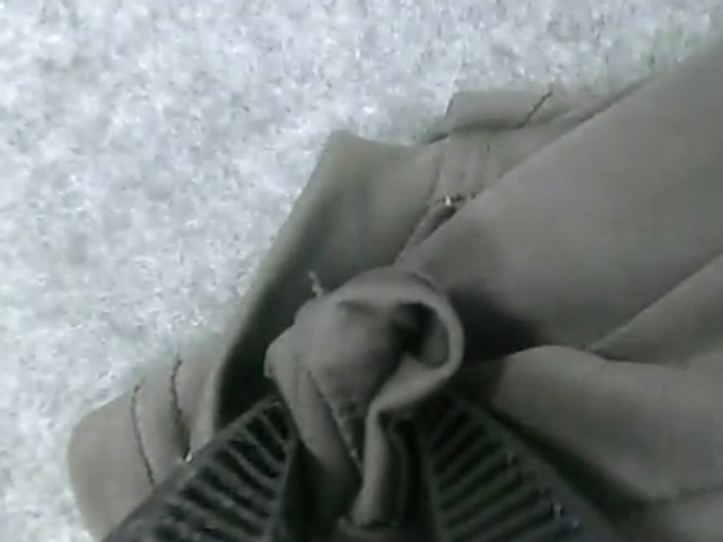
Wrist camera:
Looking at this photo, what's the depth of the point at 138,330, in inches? 5
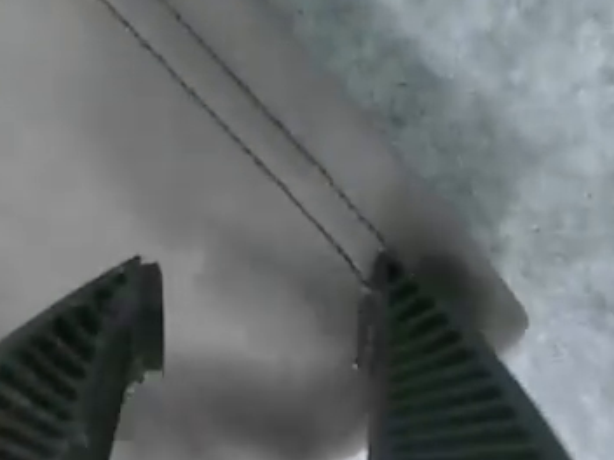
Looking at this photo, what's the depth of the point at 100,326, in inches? 4
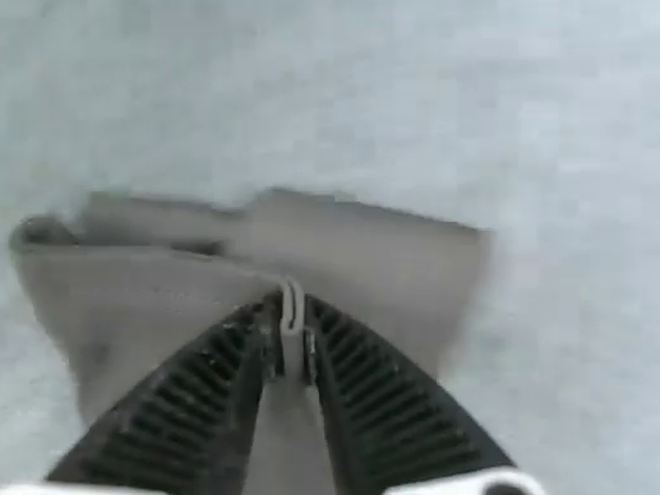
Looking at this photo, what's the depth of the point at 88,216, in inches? 7
